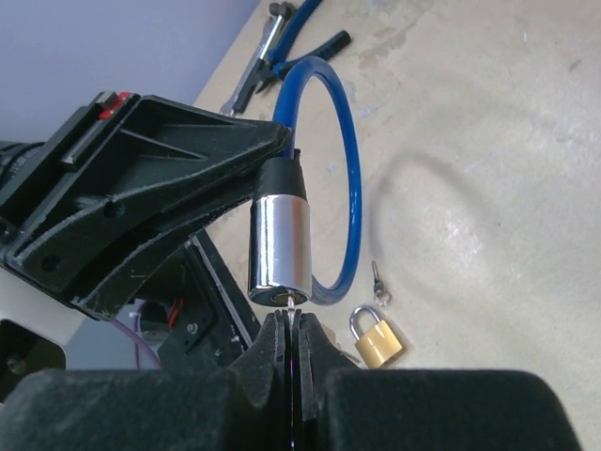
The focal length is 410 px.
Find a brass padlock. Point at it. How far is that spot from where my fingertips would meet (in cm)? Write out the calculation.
Where the fingertips would meet: pixel (294, 303), depth: about 14.8 cm
Brass padlock: pixel (378, 347), depth: about 34.8 cm
Forward = object depth - fingertip depth = 34.8 - 14.8 = 20.0 cm
Right of the fingertips: about 7.0 cm
Down from the fingertips: about 7.3 cm
Total distance = sqrt(forward^2 + right^2 + down^2) = sqrt(20.0^2 + 7.0^2 + 7.3^2) = 22.4 cm
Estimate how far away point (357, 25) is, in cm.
48.1
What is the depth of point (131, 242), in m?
0.19
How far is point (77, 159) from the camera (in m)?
0.18
